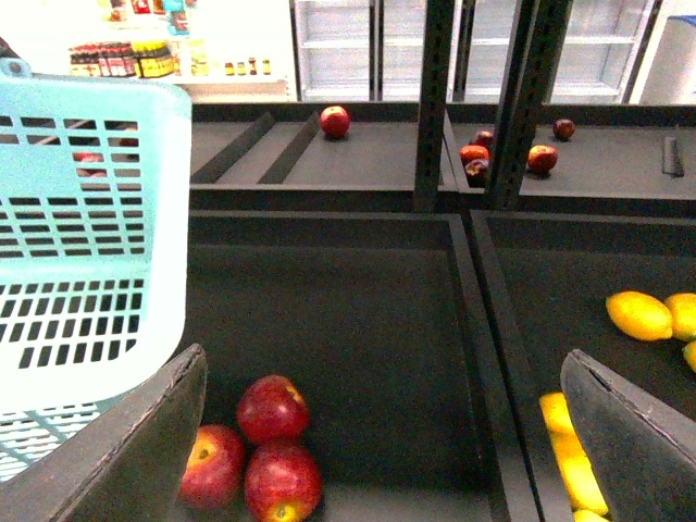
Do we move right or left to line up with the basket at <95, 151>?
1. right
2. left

2

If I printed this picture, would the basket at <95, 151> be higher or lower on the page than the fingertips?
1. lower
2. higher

2

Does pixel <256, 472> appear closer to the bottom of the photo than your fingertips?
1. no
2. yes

2

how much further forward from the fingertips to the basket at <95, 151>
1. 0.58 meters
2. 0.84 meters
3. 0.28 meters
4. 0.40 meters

3

